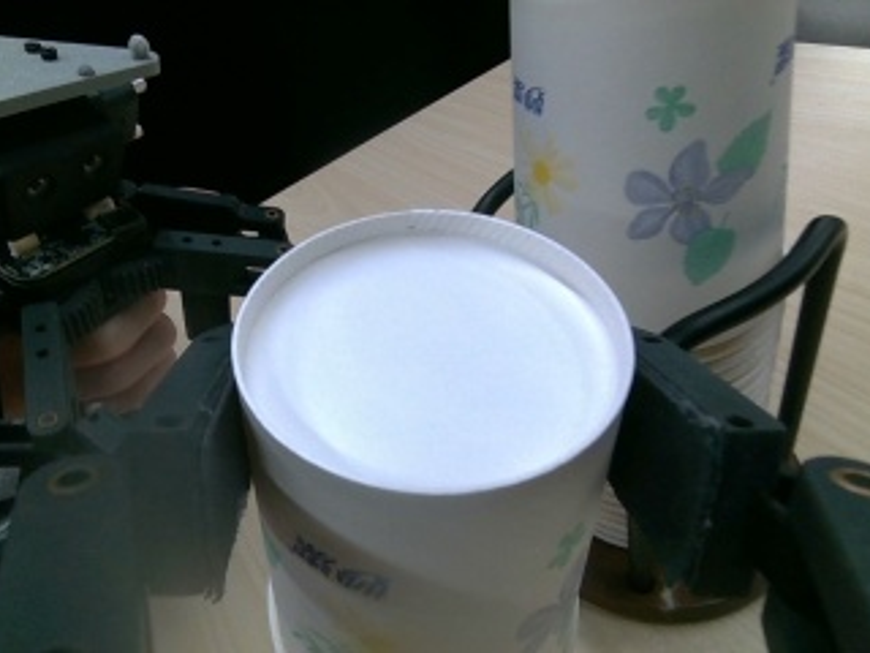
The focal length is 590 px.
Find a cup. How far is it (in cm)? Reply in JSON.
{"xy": [433, 333], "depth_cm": 8.3}
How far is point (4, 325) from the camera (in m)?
0.182
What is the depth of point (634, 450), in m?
0.086
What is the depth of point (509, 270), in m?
0.090
